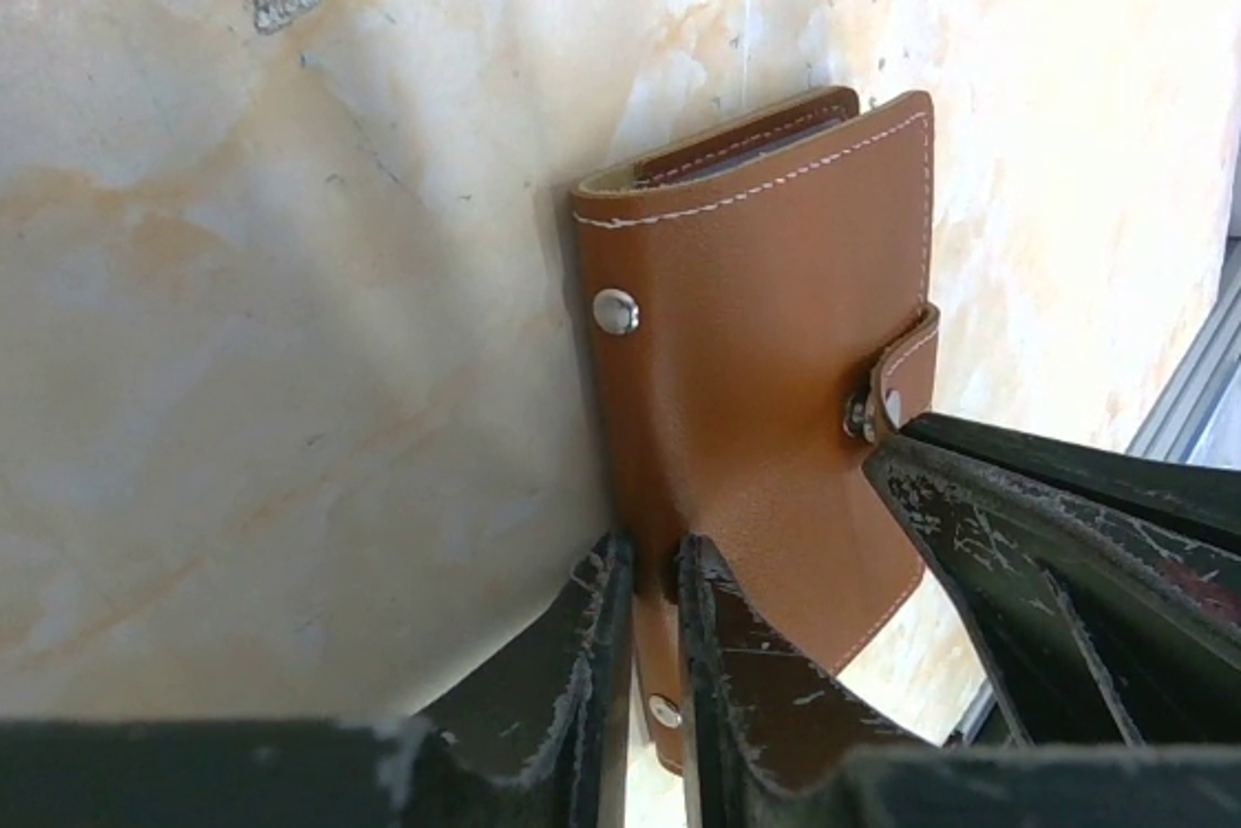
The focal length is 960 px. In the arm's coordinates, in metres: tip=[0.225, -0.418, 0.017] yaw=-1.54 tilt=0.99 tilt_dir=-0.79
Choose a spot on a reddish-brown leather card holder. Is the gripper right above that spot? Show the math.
Reddish-brown leather card holder: pixel (749, 230)
Where the gripper would land: (651, 558)
Error right in the picture ≈ 0.011 m
Error up in the picture ≈ 0.051 m
Picture right, in the arm's axes = (cos(yaw), sin(yaw)) = (cos(-1.54), sin(-1.54)) = (0.031, -1.000)
Picture up, in the arm's axes = (-sin(yaw), cos(yaw)) = (1.000, 0.031)
Move = error right * picture right + error up * picture up = 0.011 * (0.031, -1.000) + 0.051 * (1.000, 0.031) = (0.051, -0.009) m
Goal = tip + move = (0.225, -0.418) + (0.051, -0.009) = (0.276, -0.427) m
Distance to move = sqrt(0.051^2 + (-0.009)^2) = 0.052 m
Lined up (within 0.02 m)? 0.052 >= 0.02, so no
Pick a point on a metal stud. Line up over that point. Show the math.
Metal stud: pixel (612, 308)
Where the gripper would land: (651, 558)
Error right in the picture ≈ -0.011 m
Error up in the picture ≈ 0.040 m
Picture right, in the arm's axes = (cos(yaw), sin(yaw)) = (cos(-1.54), sin(-1.54)) = (0.031, -1.000)
Picture up, in the arm's axes = (-sin(yaw), cos(yaw)) = (1.000, 0.031)
Move = error right * picture right + error up * picture up = -0.011 * (0.031, -1.000) + 0.040 * (1.000, 0.031) = (0.040, 0.012) m
Goal = tip + move = (0.225, -0.418) + (0.040, 0.012) = (0.265, -0.406) m
Distance to move = sqrt(0.040^2 + 0.012^2) = 0.042 m
Lined up already (within 0.02 m)? 0.042 >= 0.02, so no
